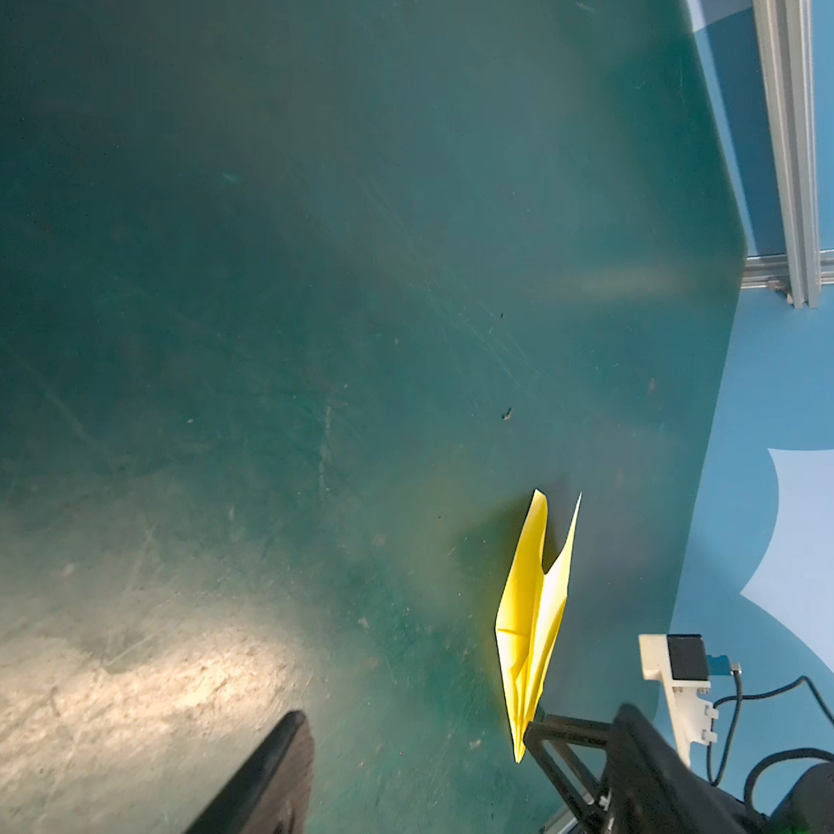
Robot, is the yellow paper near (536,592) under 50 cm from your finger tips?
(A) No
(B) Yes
(B) Yes
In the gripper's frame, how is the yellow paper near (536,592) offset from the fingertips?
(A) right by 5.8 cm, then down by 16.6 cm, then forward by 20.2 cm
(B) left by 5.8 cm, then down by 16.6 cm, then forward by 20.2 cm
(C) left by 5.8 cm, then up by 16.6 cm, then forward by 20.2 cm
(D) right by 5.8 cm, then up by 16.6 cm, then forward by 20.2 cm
(A) right by 5.8 cm, then down by 16.6 cm, then forward by 20.2 cm
